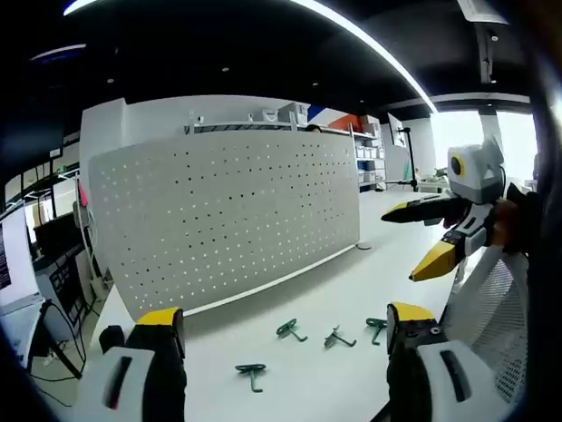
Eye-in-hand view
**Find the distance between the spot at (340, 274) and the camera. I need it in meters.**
0.46

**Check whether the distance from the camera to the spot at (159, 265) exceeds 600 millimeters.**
no

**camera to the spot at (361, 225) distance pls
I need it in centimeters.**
84

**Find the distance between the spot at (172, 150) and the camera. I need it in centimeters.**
31

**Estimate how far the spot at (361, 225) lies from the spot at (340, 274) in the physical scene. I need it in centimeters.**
45

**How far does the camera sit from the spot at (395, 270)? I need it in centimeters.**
41

